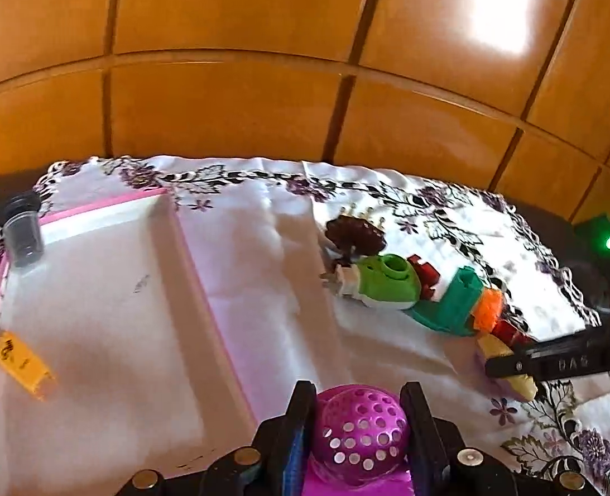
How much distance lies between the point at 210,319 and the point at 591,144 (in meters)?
0.950

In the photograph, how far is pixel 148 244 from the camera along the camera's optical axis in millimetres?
315

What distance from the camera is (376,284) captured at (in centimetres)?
29.3

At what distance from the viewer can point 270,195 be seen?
432 mm

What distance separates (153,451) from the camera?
16.9cm

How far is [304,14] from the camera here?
0.430 m

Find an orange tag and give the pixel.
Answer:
(22, 363)

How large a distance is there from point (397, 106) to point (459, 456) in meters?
0.585

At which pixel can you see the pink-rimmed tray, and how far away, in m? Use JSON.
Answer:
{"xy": [209, 313], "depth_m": 0.261}

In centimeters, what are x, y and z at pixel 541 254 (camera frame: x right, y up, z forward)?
(38.7, 0.2, 47.1)

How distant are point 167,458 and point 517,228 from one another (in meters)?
0.604

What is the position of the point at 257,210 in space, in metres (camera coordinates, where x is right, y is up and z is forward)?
(-0.056, 0.044, 0.398)

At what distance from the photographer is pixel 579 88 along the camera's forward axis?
0.537 meters

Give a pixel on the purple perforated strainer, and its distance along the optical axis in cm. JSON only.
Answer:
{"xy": [359, 447], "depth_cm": 7.9}

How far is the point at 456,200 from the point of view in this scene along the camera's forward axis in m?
0.542

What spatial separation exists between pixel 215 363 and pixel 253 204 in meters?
0.224

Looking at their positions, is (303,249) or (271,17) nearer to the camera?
(303,249)

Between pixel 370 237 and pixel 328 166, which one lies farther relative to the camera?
pixel 328 166

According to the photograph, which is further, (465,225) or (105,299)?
(465,225)

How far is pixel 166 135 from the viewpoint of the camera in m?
0.511
